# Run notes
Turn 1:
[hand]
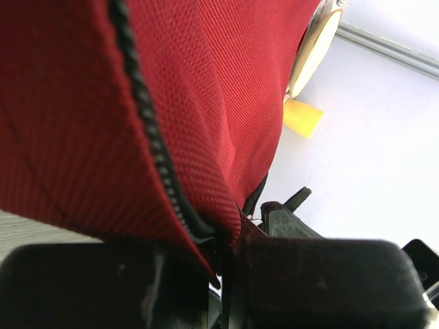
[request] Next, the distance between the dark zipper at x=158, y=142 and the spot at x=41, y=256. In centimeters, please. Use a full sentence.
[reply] Measured point to point, the dark zipper at x=158, y=142 and the spot at x=41, y=256 are 3.2 cm apart.
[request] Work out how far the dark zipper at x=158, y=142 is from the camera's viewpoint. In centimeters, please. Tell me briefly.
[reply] The depth of the dark zipper at x=158, y=142 is 5.9 cm.
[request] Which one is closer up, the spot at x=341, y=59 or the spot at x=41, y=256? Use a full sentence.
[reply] When the spot at x=341, y=59 and the spot at x=41, y=256 are compared by distance to the camera, the closer is the spot at x=41, y=256.
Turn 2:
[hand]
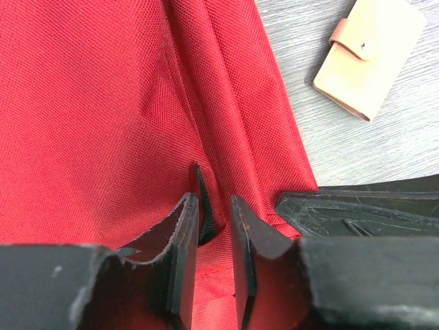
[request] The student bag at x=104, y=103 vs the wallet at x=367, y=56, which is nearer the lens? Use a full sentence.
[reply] The student bag at x=104, y=103 and the wallet at x=367, y=56 differ in depth, and the closer of them is the student bag.
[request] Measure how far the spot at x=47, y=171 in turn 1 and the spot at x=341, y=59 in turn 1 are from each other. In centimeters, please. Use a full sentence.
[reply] distance from the spot at x=47, y=171 in turn 1 to the spot at x=341, y=59 in turn 1 is roughly 88.0 cm
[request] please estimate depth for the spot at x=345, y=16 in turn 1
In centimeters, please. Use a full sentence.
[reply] Along the camera's viewing axis, the spot at x=345, y=16 in turn 1 is 74.8 cm out.
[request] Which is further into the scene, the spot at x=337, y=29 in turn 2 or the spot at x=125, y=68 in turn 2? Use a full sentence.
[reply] Of the spot at x=337, y=29 in turn 2 and the spot at x=125, y=68 in turn 2, the camera is farther from the spot at x=337, y=29 in turn 2.
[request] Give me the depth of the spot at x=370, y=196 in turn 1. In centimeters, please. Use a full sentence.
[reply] The distance from the camera to the spot at x=370, y=196 in turn 1 comes out to 71.6 cm.
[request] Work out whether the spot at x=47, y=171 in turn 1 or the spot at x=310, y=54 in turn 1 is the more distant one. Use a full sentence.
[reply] Comparing the spot at x=310, y=54 in turn 1 and the spot at x=47, y=171 in turn 1, the more distant object is the spot at x=310, y=54 in turn 1.
